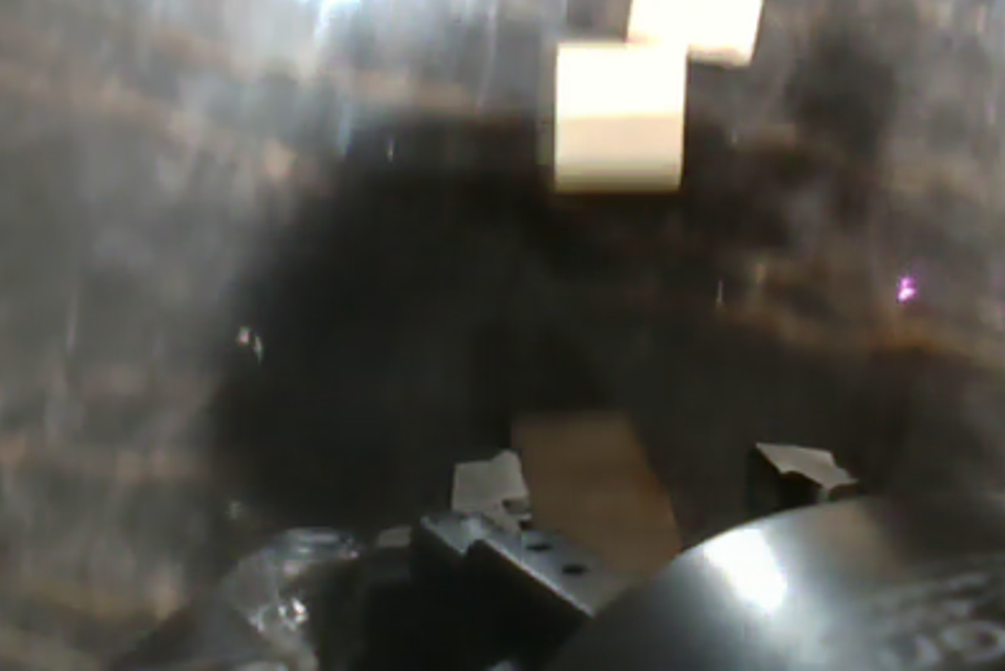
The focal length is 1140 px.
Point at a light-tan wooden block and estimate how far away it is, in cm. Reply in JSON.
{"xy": [618, 79], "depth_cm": 26.1}
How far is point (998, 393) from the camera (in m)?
0.312
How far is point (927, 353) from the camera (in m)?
0.309
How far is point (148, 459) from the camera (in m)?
0.304
